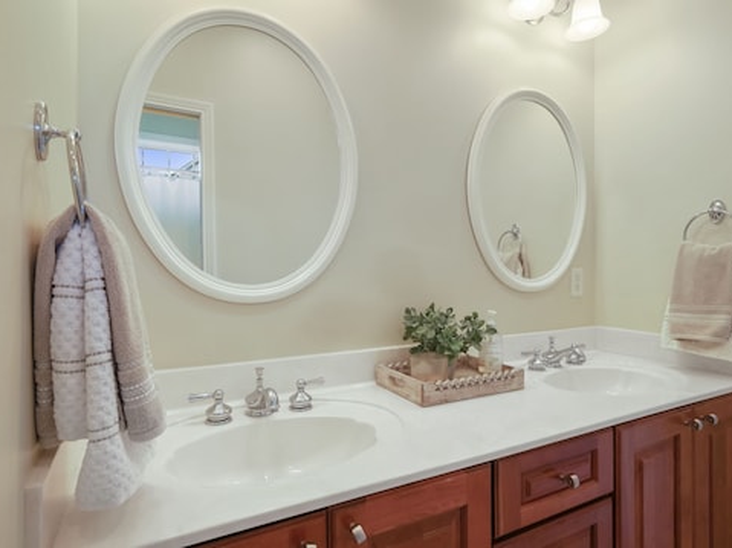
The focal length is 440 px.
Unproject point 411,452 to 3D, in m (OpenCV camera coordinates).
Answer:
(0.09, 0.35, 0.86)

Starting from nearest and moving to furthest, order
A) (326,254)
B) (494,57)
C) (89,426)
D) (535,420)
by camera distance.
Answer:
1. (89,426)
2. (535,420)
3. (326,254)
4. (494,57)

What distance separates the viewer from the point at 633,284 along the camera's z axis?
1713mm

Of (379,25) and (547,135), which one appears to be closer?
(379,25)

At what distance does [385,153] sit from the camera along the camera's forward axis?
1.39 metres

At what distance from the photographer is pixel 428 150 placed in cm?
147

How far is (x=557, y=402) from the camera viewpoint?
117cm

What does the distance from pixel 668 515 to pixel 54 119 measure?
1671 millimetres

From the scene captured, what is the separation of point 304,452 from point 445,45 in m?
1.37

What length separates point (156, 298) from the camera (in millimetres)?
1107

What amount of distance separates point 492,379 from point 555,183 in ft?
3.11

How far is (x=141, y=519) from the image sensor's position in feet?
2.16

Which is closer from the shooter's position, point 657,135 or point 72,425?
point 72,425

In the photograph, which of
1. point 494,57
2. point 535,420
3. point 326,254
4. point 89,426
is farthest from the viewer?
point 494,57

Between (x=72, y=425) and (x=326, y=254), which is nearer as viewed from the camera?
(x=72, y=425)

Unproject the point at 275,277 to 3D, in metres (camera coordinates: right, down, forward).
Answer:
(-0.25, 0.01, 1.24)

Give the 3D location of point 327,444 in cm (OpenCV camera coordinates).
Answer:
(-9, 42, 108)

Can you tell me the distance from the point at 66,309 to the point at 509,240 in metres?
1.44

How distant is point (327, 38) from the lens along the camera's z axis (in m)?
1.31

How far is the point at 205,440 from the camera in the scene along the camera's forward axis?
0.99 metres

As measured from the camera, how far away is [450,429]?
98 cm

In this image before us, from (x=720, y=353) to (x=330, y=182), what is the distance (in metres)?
1.33

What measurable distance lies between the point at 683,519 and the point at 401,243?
1.11m
